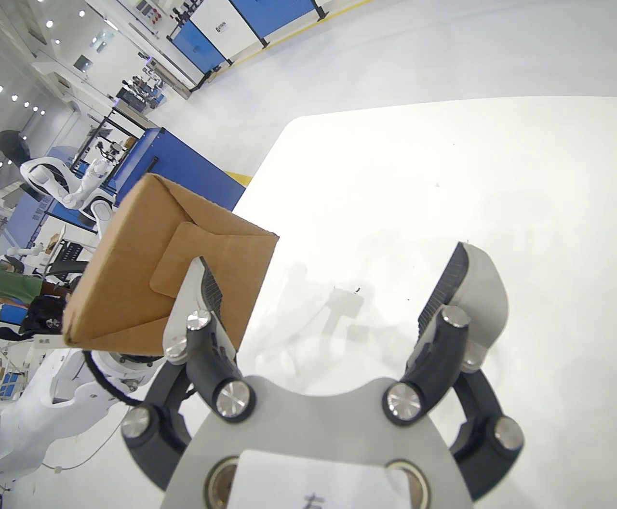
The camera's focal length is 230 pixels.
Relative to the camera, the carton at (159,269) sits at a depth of 11.6 centimeters.
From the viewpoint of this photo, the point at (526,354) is 23.1 centimeters away.
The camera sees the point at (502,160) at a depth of 32.5 centimeters.
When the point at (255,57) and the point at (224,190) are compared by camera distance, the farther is the point at (255,57).
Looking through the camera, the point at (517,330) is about 24.3 centimeters away.
